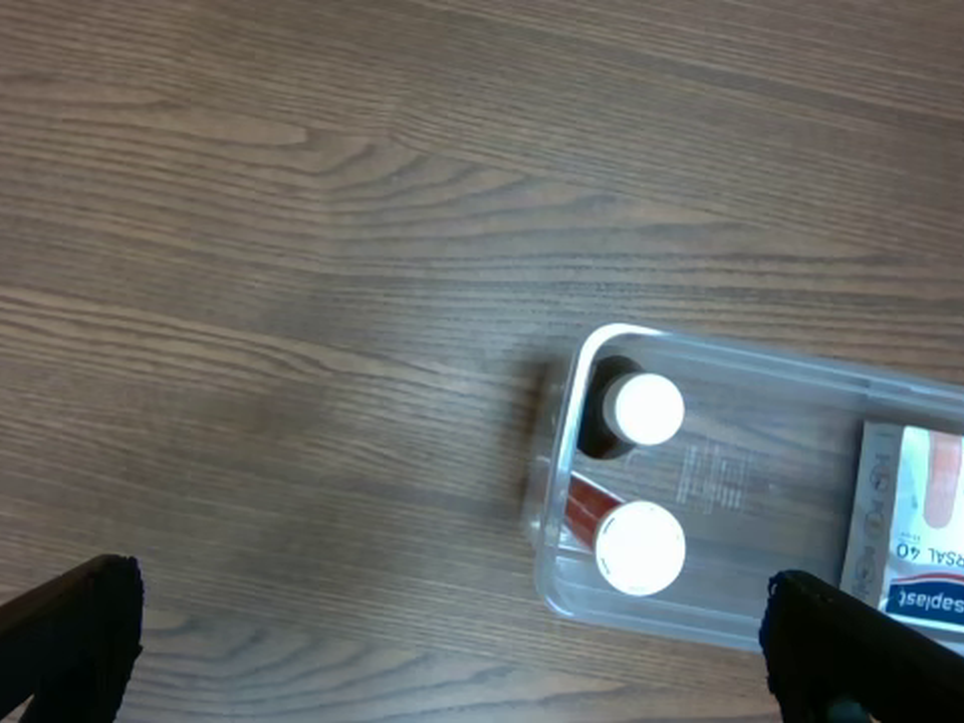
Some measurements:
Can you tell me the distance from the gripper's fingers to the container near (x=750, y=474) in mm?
around 349 mm
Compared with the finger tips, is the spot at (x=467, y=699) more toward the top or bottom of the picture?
bottom
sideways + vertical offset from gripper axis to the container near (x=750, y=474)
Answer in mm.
180 mm to the right and 161 mm down
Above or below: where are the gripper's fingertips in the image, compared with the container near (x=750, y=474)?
below
